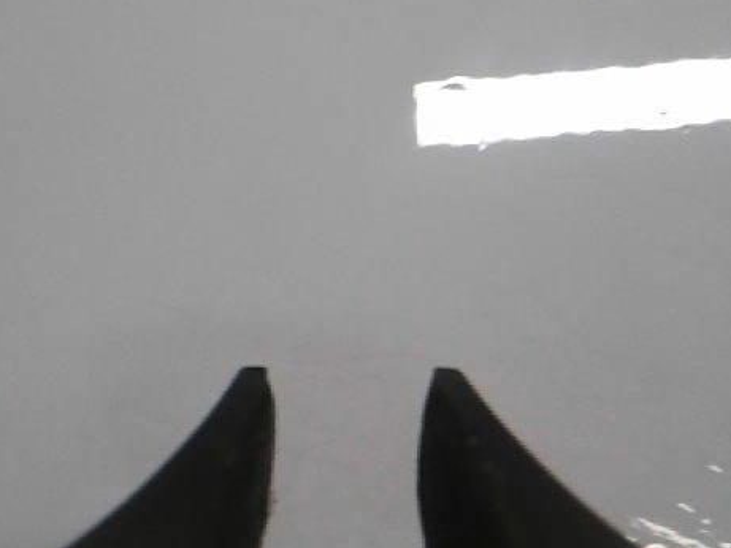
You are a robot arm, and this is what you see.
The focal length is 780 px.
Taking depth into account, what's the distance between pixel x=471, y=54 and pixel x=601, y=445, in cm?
11.9 cm.
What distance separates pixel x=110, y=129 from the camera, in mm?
236 mm.
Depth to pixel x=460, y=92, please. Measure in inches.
9.2 in.
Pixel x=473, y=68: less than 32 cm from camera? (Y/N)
Y.
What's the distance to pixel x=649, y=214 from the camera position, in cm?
22.7 cm.
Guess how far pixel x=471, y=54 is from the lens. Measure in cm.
23.7 cm.
